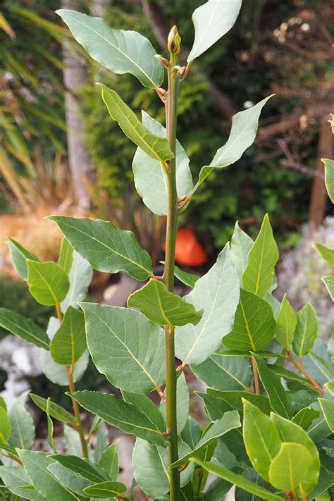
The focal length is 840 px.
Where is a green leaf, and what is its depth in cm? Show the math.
Pixel: (214, 311)
Endpoints: (190, 362), (228, 248)
Size in pixels = √((228 − 190)² + (362 − 248)²) = 120 px
Real size ≈ 8.5 cm
Depth = focal length × real size / size in pixels = 840 × 8.5 / 120 = 59.5 cm
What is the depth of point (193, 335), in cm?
60.2
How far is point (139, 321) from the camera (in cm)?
59.9
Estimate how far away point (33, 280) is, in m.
0.630
